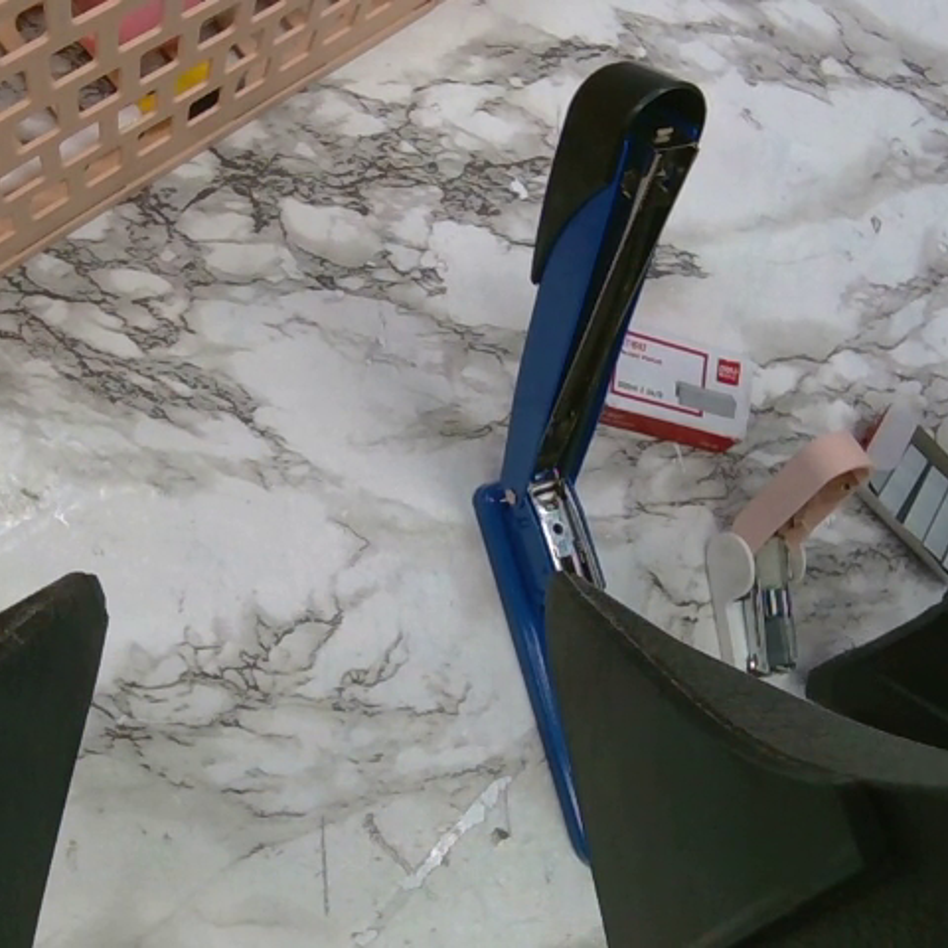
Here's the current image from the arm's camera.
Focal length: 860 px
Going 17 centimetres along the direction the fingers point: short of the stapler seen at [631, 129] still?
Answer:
no
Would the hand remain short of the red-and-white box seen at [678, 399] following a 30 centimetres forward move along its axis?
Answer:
no
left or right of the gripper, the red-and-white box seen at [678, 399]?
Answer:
right
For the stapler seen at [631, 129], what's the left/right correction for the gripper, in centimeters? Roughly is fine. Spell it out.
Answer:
seven centimetres to the right
